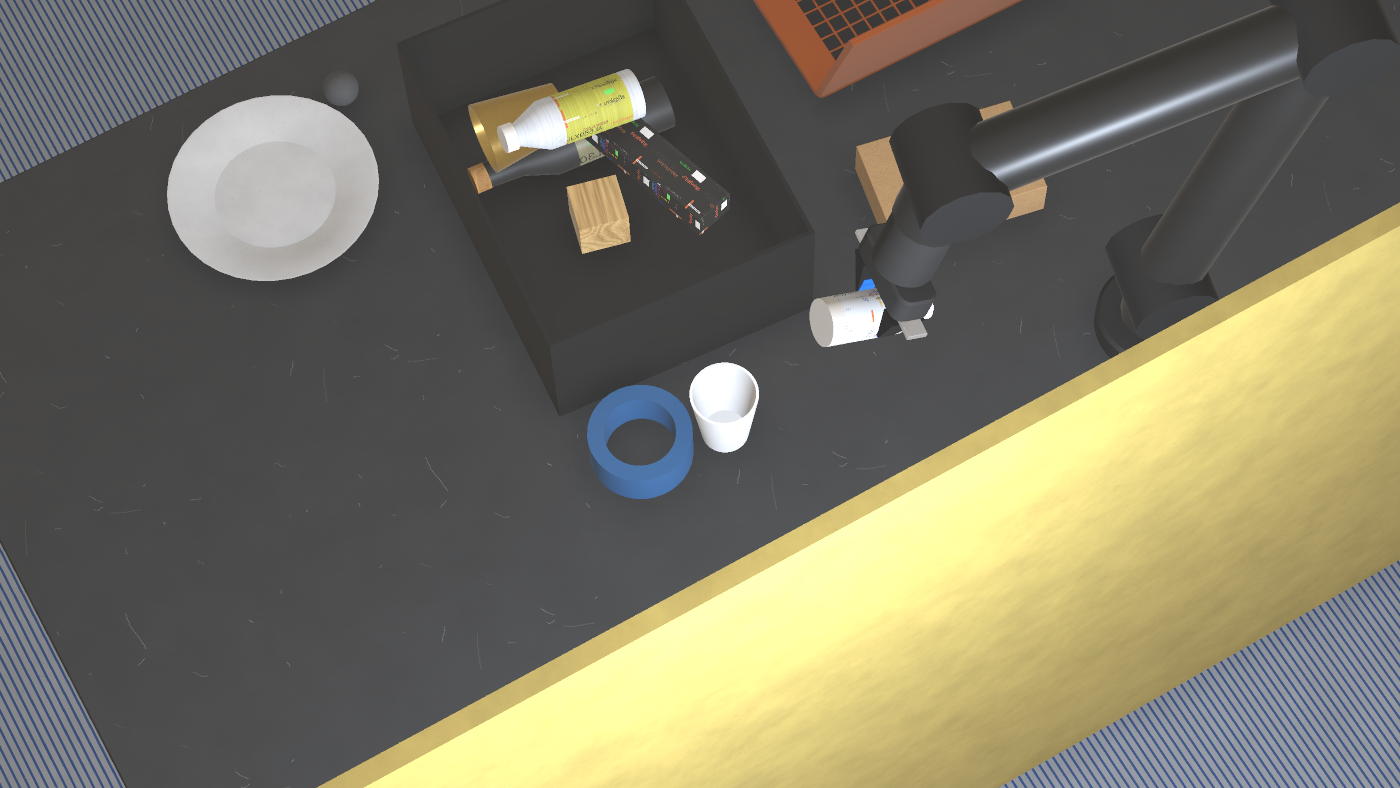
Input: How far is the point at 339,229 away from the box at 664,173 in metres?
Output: 0.37
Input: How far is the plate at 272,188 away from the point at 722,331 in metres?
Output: 0.53
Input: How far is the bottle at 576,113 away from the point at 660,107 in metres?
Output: 0.15
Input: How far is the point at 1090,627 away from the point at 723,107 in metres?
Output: 0.70
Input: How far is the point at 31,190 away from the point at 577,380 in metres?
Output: 0.67
